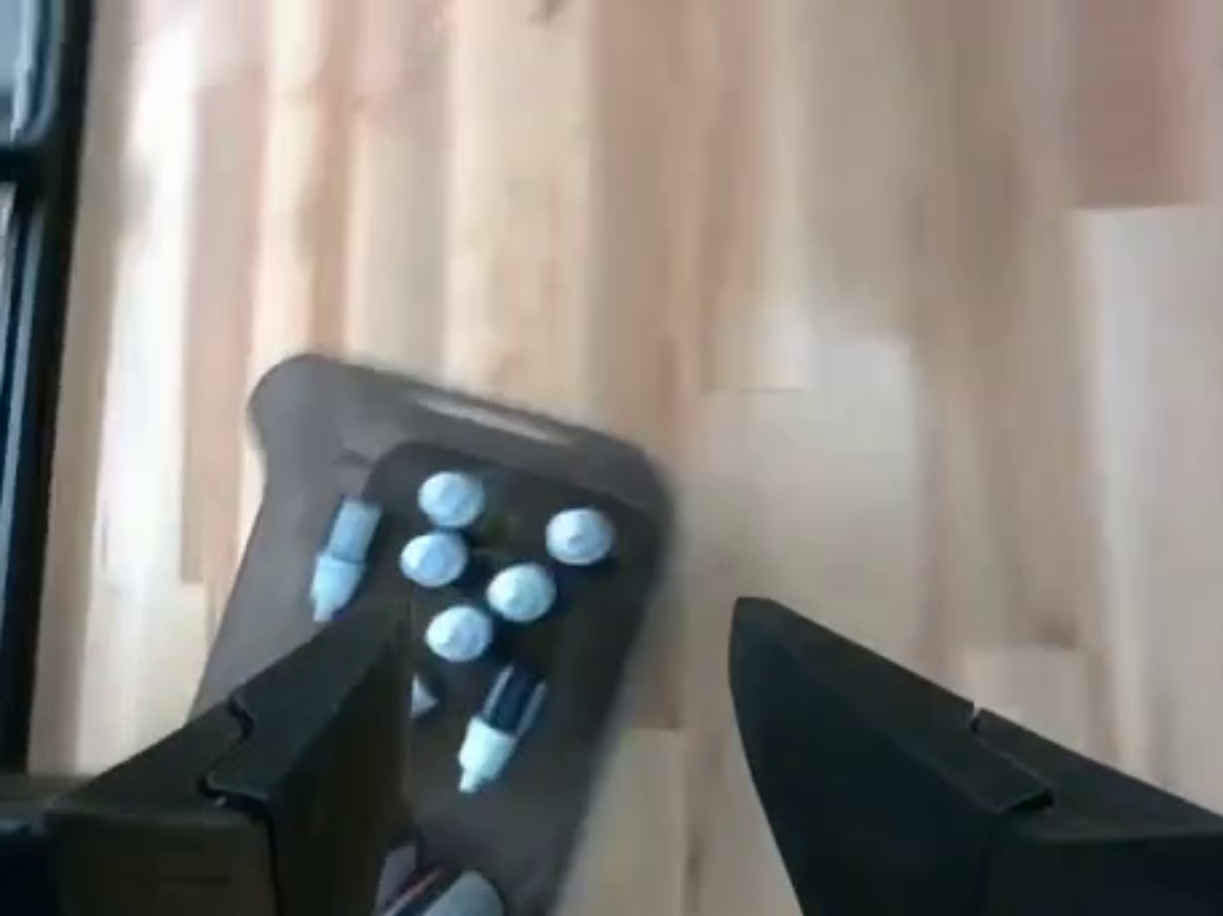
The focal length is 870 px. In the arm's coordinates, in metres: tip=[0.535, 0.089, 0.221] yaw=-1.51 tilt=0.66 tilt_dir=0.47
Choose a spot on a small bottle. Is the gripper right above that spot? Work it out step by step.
Small bottle: at (507, 719)
Where the gripper would land: (721, 686)
Gap right in the picture ≈ -0.069 m
Gap up in the picture ≈ -0.011 m
Picture right, in the arm's axes = (cos(yaw), sin(yaw)) = (cos(-1.51), sin(-1.51)) = (0.061, -0.998)
Picture up, in the arm's axes = (-sin(yaw), cos(yaw)) = (0.998, 0.061)
Move = gap right × picture right + gap up × picture up = -0.069 × (0.061, -0.998) + (-0.011) × (0.998, 0.061) = (-0.015, 0.068) m
Goal = tip + move = (0.535, 0.089) + (-0.015, 0.068) = (0.520, 0.157) m
Length of the move = √((-0.015)² + 0.068²) = 0.070 m
Lined up (within 0.02 m)? 0.070 ≥ 0.02, so no
